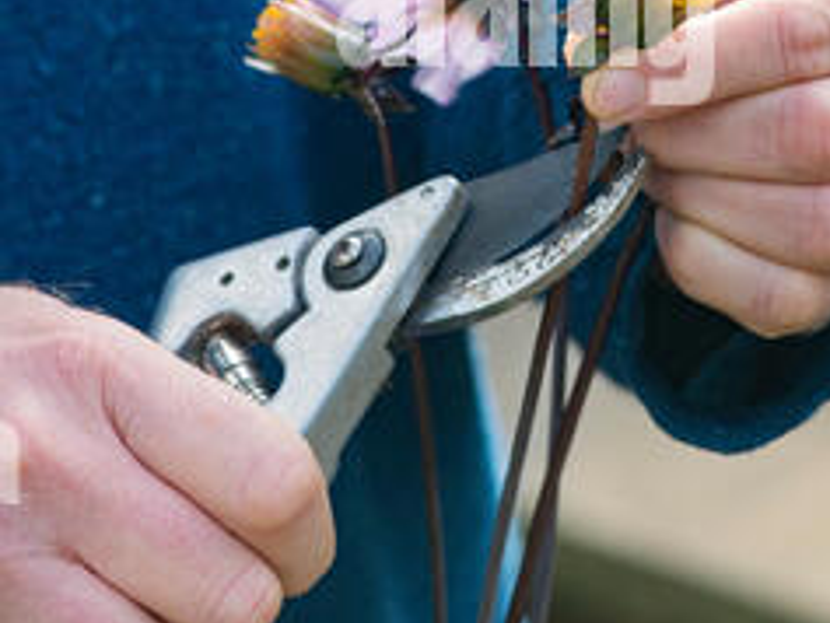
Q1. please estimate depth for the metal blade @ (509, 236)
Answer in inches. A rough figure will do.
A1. Roughly 27 inches

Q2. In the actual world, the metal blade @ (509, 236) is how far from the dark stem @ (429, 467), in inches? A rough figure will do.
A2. Roughly 3 inches

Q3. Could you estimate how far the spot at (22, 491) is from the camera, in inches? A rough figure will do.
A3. Roughly 26 inches

